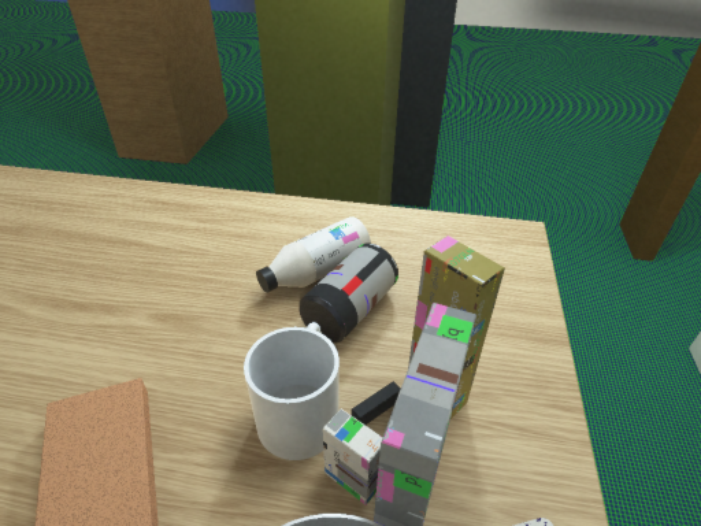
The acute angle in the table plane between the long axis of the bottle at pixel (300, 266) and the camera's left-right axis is 38°.
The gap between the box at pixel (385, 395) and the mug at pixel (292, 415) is 0.5 inches.
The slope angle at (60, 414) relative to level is 0°.
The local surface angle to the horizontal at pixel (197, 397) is 0°.
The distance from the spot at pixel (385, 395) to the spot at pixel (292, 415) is 4.6 inches.
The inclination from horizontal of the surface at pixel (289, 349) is 90°.
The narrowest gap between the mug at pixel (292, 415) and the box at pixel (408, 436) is 2.8 inches.
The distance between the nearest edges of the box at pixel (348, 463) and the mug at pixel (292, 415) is 0.6 inches.
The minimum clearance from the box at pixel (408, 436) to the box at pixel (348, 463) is 0.6 inches.
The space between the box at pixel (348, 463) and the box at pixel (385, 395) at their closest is 1.2 inches.
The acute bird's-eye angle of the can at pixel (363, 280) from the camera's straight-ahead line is 34°.
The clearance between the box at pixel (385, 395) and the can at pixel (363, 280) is 2.9 inches.
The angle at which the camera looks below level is 40°.
